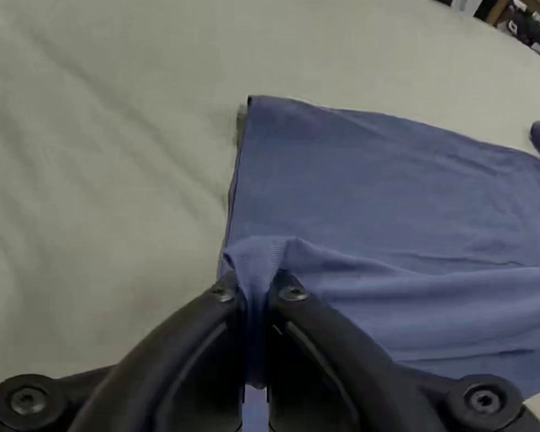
Question: Is the spot at pixel (112, 361) in front of the spot at pixel (195, 249), as seen from the camera? Return a boolean.
Answer: True

Question: Is the spot at pixel (468, 49) in front of the spot at pixel (382, 321), as seen from the camera? Return a boolean.
Answer: False

Question: Is the spot at pixel (42, 48) in front of the spot at pixel (20, 128), as seen from the camera? Return a boolean.
Answer: False

Question: Distance of the spot at pixel (202, 114) from the lens, in m?
Answer: 0.25

Question: How far is the spot at pixel (42, 48) to the spot at pixel (20, 128), in m?
Answer: 0.11

